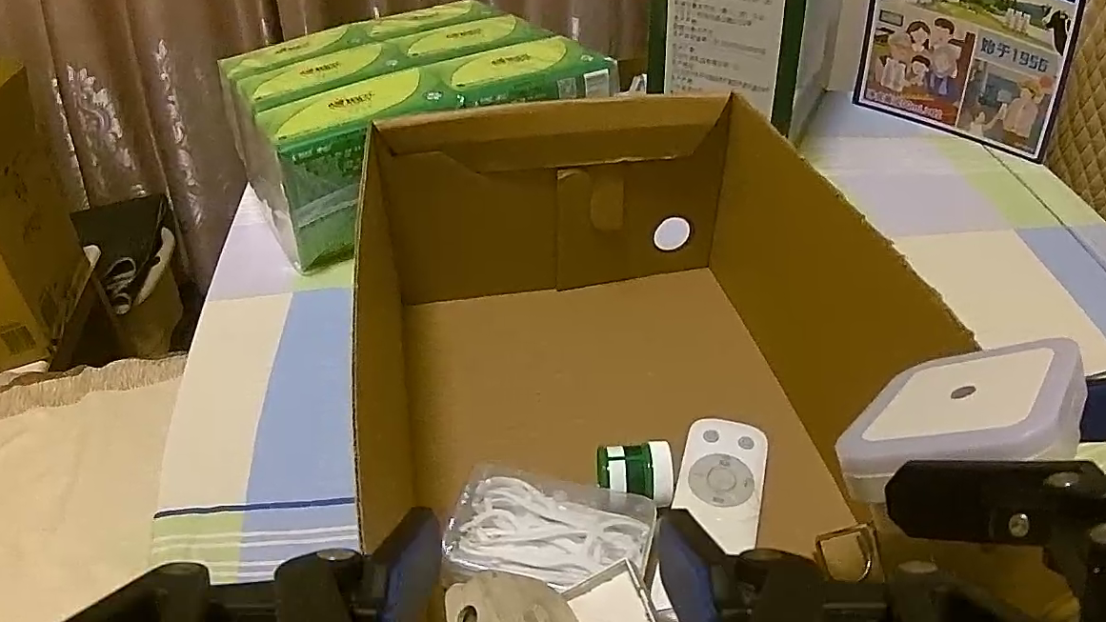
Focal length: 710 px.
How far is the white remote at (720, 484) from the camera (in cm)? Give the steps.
True size: about 4.1 cm
Edges: (676, 478), (761, 491)
Size in pixels = sqrt((761 - 676)^2 + (491 - 478)^2) = 86 px
Distance from the camera = focal length * true size / size in pixels = 710 * 4.1 / 86 = 33.8 cm
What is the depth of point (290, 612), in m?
0.083
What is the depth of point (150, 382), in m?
0.771
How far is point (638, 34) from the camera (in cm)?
145.4
